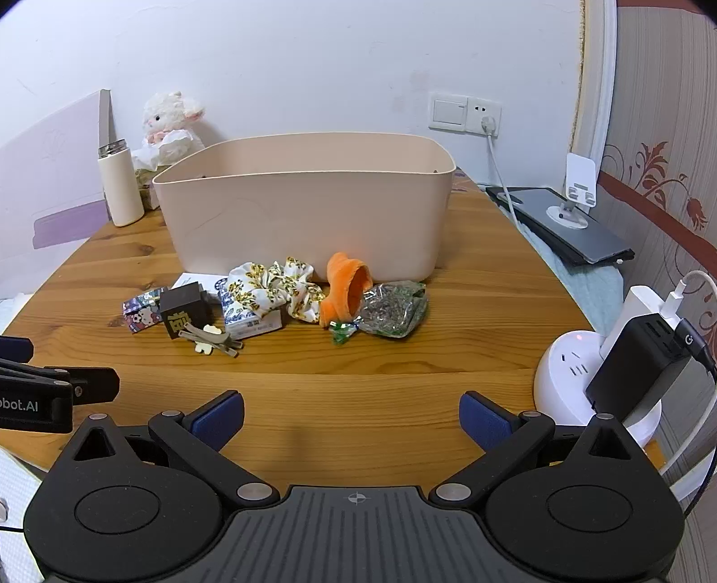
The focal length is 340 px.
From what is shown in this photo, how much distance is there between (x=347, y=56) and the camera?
59.4 cm

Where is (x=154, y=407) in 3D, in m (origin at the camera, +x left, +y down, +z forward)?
(0.152, 0.084, 0.207)

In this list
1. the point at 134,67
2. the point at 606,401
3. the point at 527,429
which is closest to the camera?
the point at 527,429

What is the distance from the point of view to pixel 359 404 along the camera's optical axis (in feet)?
0.718

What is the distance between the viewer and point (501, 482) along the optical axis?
59 millimetres

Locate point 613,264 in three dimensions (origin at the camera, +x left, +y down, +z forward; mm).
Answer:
(-508, -64, 531)

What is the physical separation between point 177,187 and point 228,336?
5.61 inches

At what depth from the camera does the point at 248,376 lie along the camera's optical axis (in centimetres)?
23.6

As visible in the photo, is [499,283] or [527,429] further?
[499,283]

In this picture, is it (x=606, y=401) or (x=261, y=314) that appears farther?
(x=261, y=314)

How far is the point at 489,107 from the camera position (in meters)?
0.655

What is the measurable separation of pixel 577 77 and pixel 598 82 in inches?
2.28

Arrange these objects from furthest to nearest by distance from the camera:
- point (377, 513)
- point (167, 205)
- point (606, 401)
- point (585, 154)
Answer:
1. point (585, 154)
2. point (167, 205)
3. point (606, 401)
4. point (377, 513)

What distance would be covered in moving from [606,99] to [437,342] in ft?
2.671

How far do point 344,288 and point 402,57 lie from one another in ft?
2.018

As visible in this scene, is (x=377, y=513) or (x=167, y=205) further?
(x=167, y=205)

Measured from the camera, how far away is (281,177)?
25.1 cm

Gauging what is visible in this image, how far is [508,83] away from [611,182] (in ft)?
1.139

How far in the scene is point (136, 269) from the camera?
0.367 m

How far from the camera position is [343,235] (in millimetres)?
288

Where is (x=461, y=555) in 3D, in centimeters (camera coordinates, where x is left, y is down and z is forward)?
(-1.6, 3.9, 3.7)

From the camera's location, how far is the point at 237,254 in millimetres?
303

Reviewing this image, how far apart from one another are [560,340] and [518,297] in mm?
103
